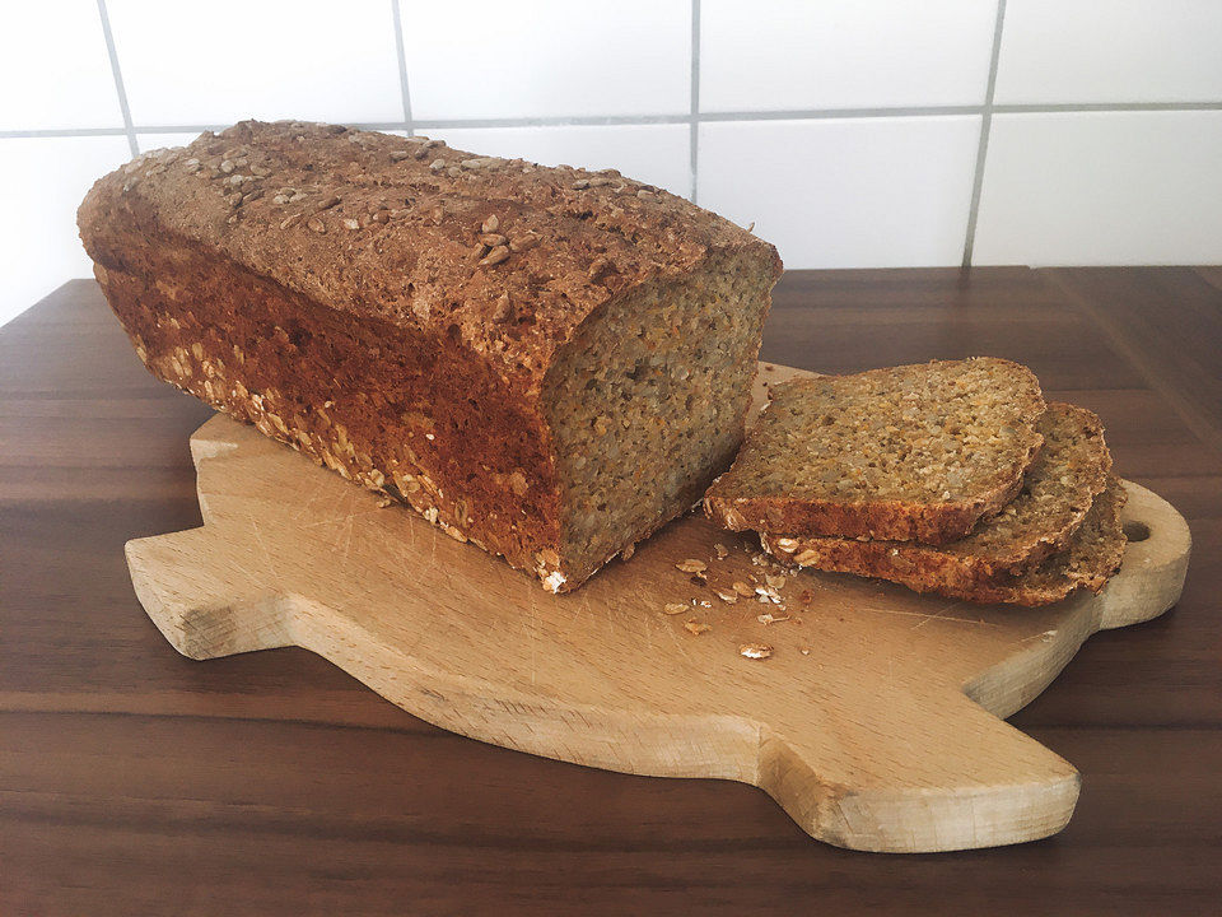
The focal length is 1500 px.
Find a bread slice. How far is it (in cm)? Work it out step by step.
Location: (1038, 581)
Endpoints: (765, 548), (1122, 550)
Size in pixels = sqrt((1122 - 765)^2 + (550 - 548)^2) = 357 px
Physical size: about 10.0 cm
Depth = focal length * physical size / size in pixels = 1500 * 10.0 / 357 = 42.0 cm
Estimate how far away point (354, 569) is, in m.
0.445
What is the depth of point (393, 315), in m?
0.432
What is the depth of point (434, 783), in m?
0.386
